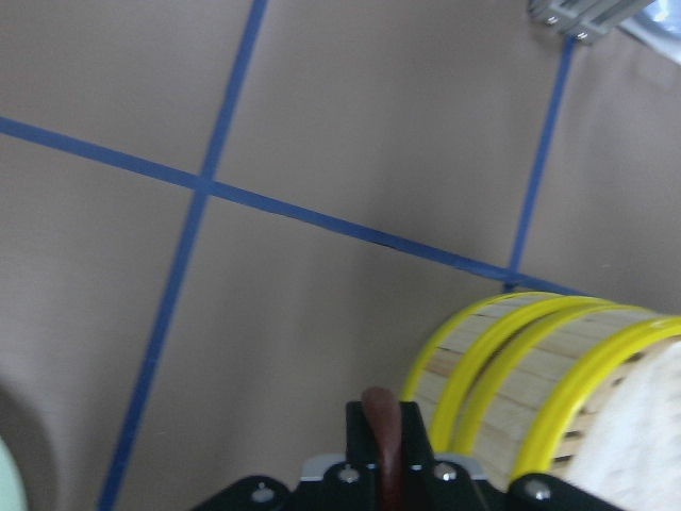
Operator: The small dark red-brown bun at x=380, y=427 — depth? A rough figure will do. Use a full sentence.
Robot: The estimated depth of the small dark red-brown bun at x=380, y=427 from the camera is 14 cm.
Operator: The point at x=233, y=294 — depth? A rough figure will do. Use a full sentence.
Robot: The estimated depth of the point at x=233, y=294 from the camera is 33 cm.
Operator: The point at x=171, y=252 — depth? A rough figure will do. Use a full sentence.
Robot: The estimated depth of the point at x=171, y=252 from the camera is 32 cm.
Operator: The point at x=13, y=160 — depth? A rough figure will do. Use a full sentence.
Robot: The estimated depth of the point at x=13, y=160 from the camera is 30 cm.
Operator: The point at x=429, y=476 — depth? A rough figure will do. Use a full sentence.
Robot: The estimated depth of the point at x=429, y=476 from the camera is 11 cm.
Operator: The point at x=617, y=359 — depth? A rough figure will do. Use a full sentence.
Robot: The estimated depth of the point at x=617, y=359 from the camera is 26 cm.
